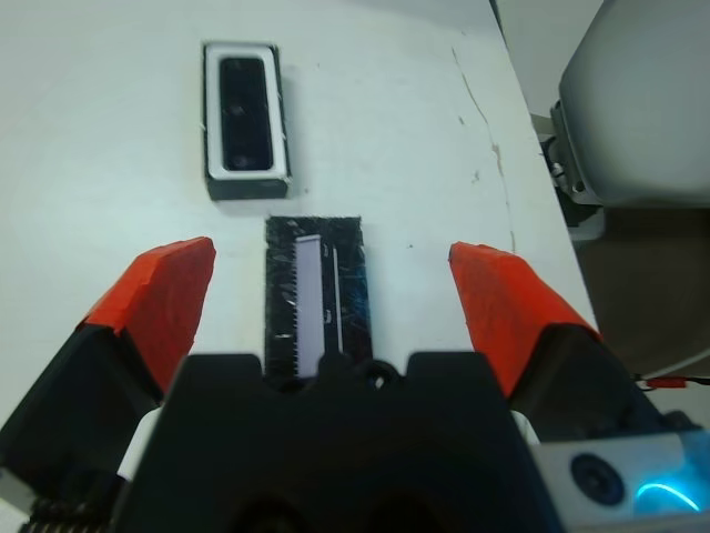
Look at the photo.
Looking from the camera, how much further away is the spot at (429, 344) than the spot at (579, 380)?
approximately 13.1 centimeters
In three-dimensional space, how far apart are the spot at (617, 217) and the spot at (209, 222)?
approximately 42.9 centimeters
Please report the distance between the lens and the spot at (617, 217).
approximately 37.1 centimeters
The spot at (241, 280) is it farther from camera than the spot at (135, 73)?
no
